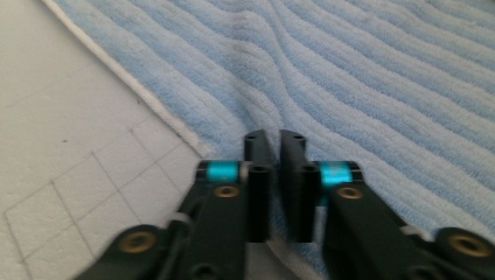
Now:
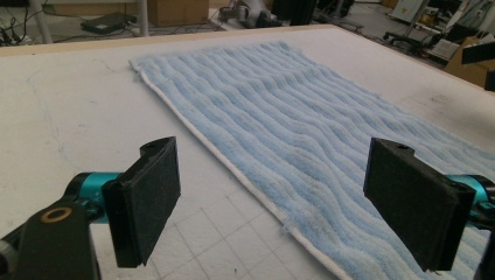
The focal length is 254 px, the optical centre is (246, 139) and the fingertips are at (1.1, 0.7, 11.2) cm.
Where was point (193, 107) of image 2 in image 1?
[93, 9]
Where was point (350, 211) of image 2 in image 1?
[297, 129]
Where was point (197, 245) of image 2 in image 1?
[80, 205]
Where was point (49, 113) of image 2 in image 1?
out of view
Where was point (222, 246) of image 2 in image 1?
[114, 202]
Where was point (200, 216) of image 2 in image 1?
[89, 164]
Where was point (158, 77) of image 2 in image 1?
out of view
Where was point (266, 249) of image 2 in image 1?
[178, 196]
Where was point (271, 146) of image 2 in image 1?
[202, 46]
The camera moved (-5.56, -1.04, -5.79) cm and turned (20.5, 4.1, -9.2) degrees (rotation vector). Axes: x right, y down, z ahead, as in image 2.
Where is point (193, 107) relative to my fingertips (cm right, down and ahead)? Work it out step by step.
Same point in image 1: (93, 9)
Lens distortion: small
Corrected for the turn = (93, 9) rotated by (-20.5, -4.1, 9.2) degrees = (102, 85)
Parallax in x = 102 − 193 = -91 px
Pixels from centre = 102 − 246 = -144 px
Depth = (focal length × move right − pixels from centre × move ahead) ÷ parallax = (254 × (-5.56) − (-144) × (-5.79)) ÷ (-91) = (-1412.24 − 833.76) ÷ (-91) = -2246 ÷ (-91) = 24.7 cm
Right of the camera = (x − centre x) × depth ÷ focal length = (193 − 246) × 24.7 ÷ 254 = -5.2 cm
Down from the camera = (y − centre y) × depth ÷ focal length = (107 − 139) × 24.7 ÷ 254 = -3.1 cm
Offset = (right, down, depth) − fingertips = (-5.2, -3.1, 24.7) − (1.1, 0.7, 11.2) = (-6.3, -3.8, 13.5) cm
Between the fingers? no
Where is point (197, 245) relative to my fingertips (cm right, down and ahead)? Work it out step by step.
Same point in image 1: (80, 205)
Lens distortion: small
Corrected for the turn = (80, 205) rotated by (-20.5, -4.1, 9.2) degrees = (3, 286)
Parallax in x = 3 − 197 = -194 px
Pixels from centre = 3 − 246 = -243 px
Depth = (focal length × move right − pixels from centre × move ahead) ÷ parallax = (254 × (-5.56) − (-243) × (-5.79)) ÷ (-194) = (-1412.24 − 1406.97) ÷ (-194) = -2819.21 ÷ (-194) = 14.5 cm
Right of the camera = (x − centre x) × depth ÷ focal length = (197 − 246) × 14.5 ÷ 254 = -2.8 cm
Down from the camera = (y − centre y) × depth ÷ focal length = (245 − 139) × 14.5 ÷ 254 = 6.1 cm
Offset = (right, down, depth) − fingertips = (-2.8, 6.1, 14.5) − (1.1, 0.7, 11.2) = (-3.9, 5.4, 3.3) cm
Between the fingers? no
